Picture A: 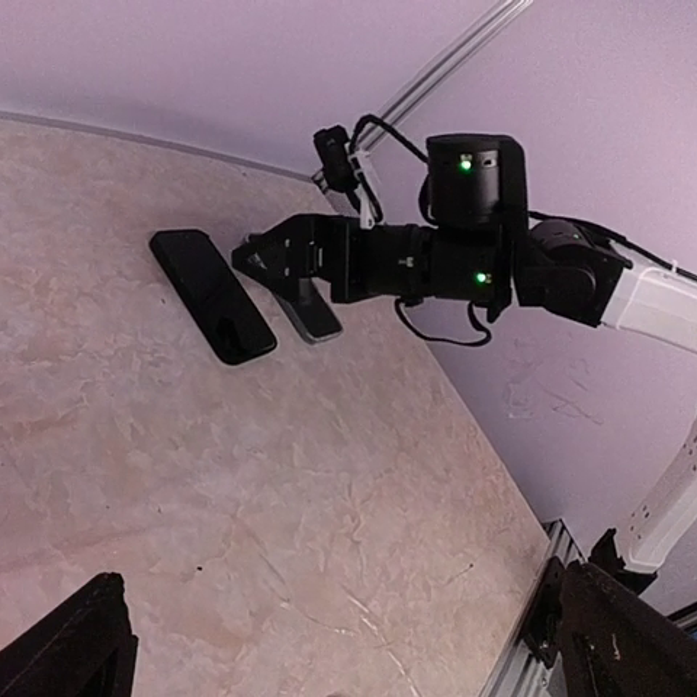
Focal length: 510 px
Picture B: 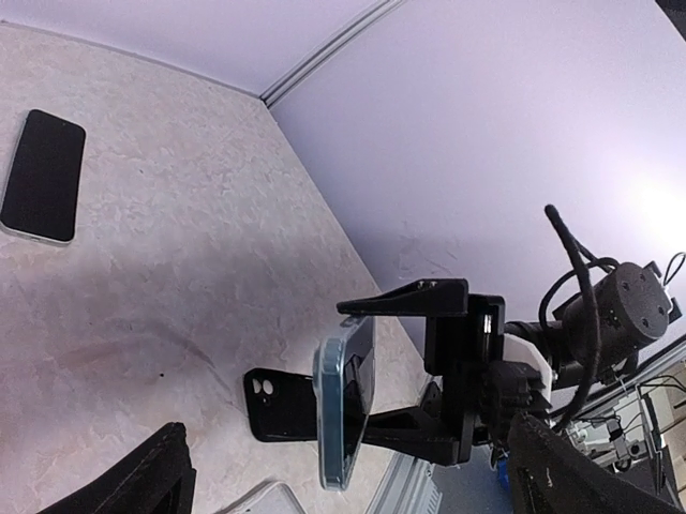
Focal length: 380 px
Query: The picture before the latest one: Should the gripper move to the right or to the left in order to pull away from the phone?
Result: right
